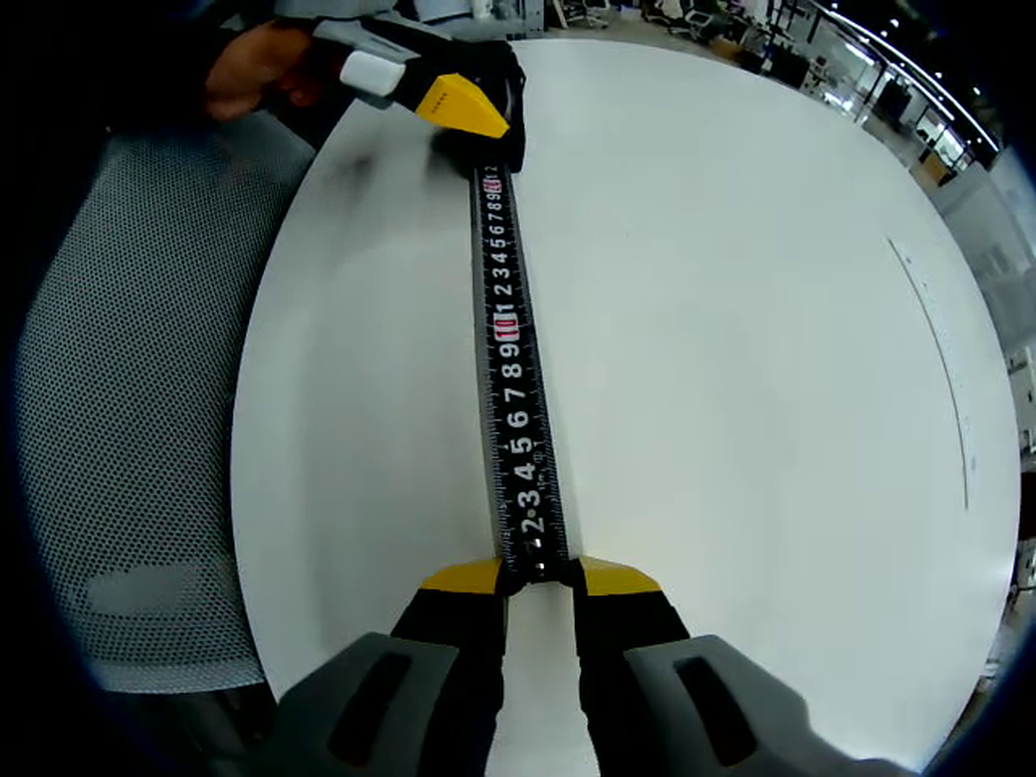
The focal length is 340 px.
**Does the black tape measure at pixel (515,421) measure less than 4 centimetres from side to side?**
Yes.

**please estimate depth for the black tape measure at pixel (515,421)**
That's 124 millimetres.

